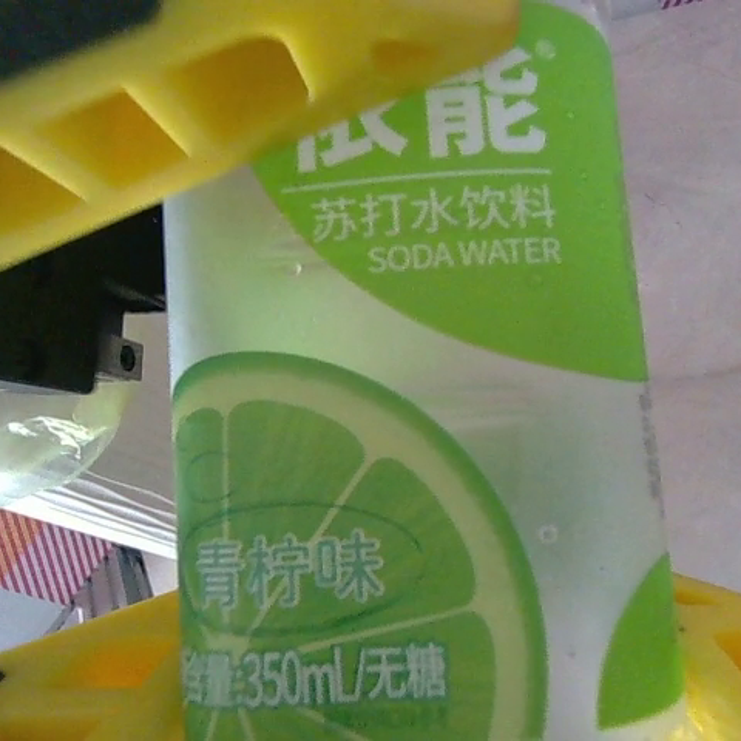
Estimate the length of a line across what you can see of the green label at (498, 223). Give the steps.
Real size ≈ 3.3 cm
Edge pixels: (423, 95), (586, 373)
Apparent size = sqrt((586 - 423)^2 + (373 - 95)^2) = 322 px
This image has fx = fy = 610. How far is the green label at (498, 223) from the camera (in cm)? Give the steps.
Depth = focal length * real size / apparent size = 610 * 3.3 / 322 = 6.3 cm
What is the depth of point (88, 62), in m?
0.044
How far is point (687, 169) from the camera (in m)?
0.410
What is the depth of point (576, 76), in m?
0.065
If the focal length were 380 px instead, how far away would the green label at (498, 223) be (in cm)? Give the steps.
Depth = focal length * real size / apparent size = 380 * 3.3 / 322 = 3.9 cm
